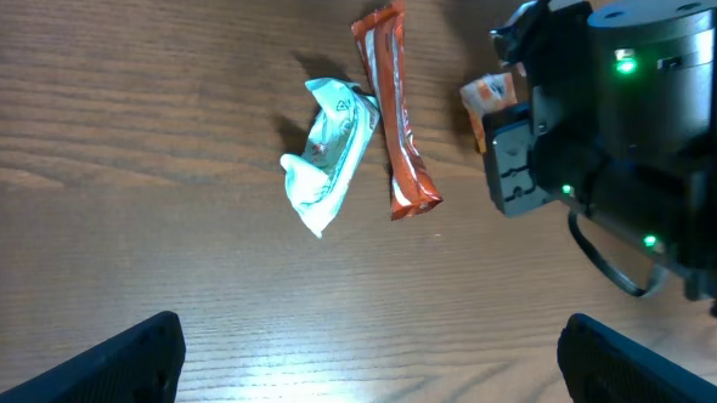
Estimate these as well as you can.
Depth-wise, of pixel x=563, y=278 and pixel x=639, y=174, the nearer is pixel x=639, y=174.
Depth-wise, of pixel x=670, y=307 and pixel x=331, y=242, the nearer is pixel x=331, y=242.
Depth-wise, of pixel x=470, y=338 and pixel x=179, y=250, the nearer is pixel x=179, y=250.
